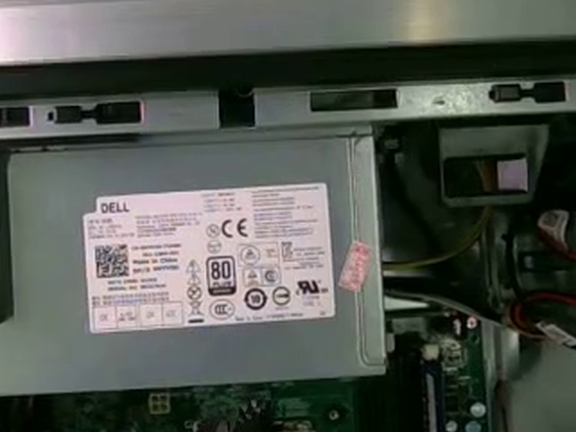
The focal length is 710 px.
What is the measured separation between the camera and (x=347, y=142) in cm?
22.8

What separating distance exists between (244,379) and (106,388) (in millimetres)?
43

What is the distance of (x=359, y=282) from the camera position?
0.231 m

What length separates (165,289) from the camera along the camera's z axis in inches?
8.71

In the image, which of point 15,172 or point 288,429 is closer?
point 15,172

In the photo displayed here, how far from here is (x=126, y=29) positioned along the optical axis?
37.0 cm

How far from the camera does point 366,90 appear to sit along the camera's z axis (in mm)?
220

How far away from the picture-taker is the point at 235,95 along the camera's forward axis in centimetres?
21.4

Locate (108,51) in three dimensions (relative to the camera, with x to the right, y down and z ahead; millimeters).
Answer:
(-96, -89, 368)

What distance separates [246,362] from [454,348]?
0.187 m

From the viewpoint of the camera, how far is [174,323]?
0.729 ft

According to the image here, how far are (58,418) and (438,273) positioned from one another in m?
0.211

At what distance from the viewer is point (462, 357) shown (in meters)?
0.387

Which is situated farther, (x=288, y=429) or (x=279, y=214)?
(x=288, y=429)

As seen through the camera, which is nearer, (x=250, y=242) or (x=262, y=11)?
(x=250, y=242)

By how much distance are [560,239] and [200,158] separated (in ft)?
0.600

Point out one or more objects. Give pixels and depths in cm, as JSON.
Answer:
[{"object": "labelled power supply", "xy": [171, 253], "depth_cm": 22.1}]

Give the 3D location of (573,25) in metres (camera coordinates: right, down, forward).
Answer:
(0.156, -0.106, 0.410)
